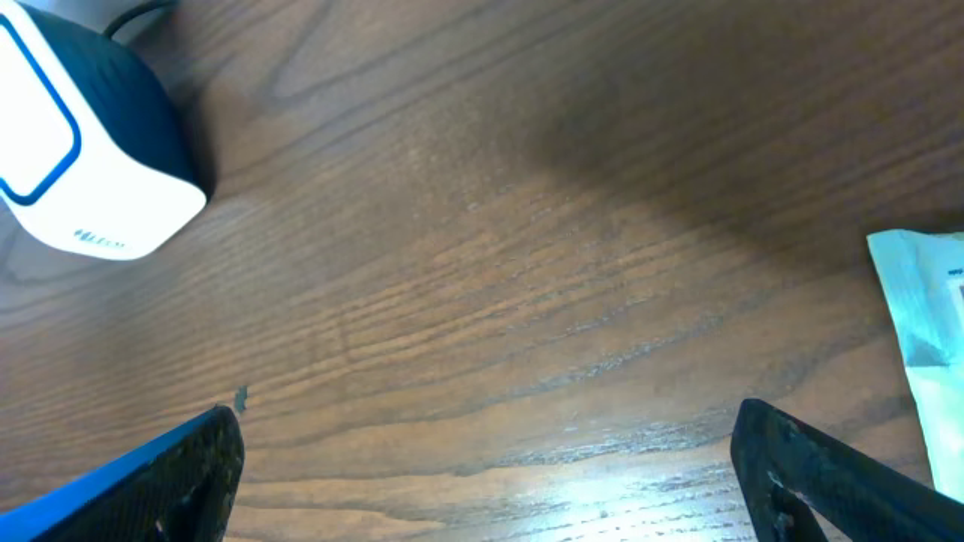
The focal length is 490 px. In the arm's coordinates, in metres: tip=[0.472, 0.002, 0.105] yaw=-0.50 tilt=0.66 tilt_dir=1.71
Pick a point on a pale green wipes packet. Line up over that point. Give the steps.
Pale green wipes packet: at (919, 261)
Spot straight below the gripper: (596, 379)
Gap right in the picture: about 0.101 m
Gap up in the picture: about 0.043 m
Picture right, in the arm's axes = (cos(yaw), sin(yaw)) = (cos(-0.50), sin(-0.50)) = (0.878, -0.479)
Picture up, in the arm's axes = (-sin(yaw), cos(yaw)) = (0.479, 0.878)
Move = gap right * picture right + gap up * picture up = 0.101 * (0.878, -0.479) + 0.043 * (0.479, 0.878) = (0.109, -0.011) m
Target = tip + move = (0.472, 0.002) + (0.109, -0.011) = (0.581, -0.009) m
Length of the move = sqrt(0.109^2 + (-0.011)^2) = 0.110 m
Already lined up (within 0.02 m)? 0.110 >= 0.02, so no
